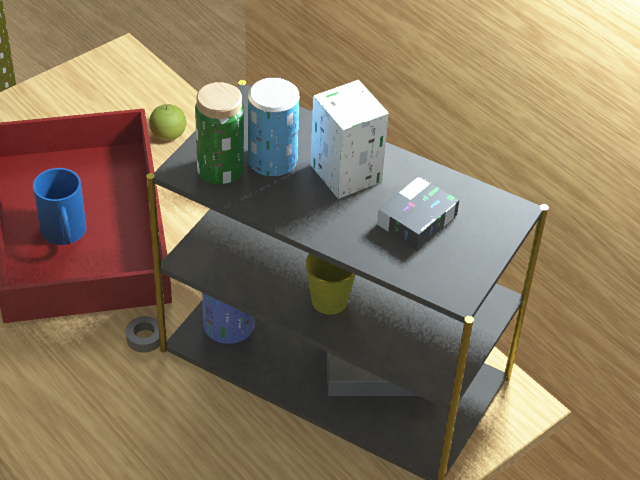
**Question:** Which is at less depth: the spot at pixel (x=115, y=213) or the can @ (x=273, y=127)? Answer in a sentence.
**Answer:** It's the can @ (x=273, y=127).

**Question:** Find the distance between the box @ (x=417, y=212) and the camera. Answer in a sentence.
**Answer:** The camera is 1.75 m from the box @ (x=417, y=212).

**Question:** how far away is the jar @ (x=219, y=133) from the can @ (x=273, y=127)
Tell me briefly.
**Answer:** About 0.07 m.

**Question:** How far off is the jar @ (x=219, y=133) from whoever took this picture? Tell me briefly.
**Answer:** 1.74 m, roughly.

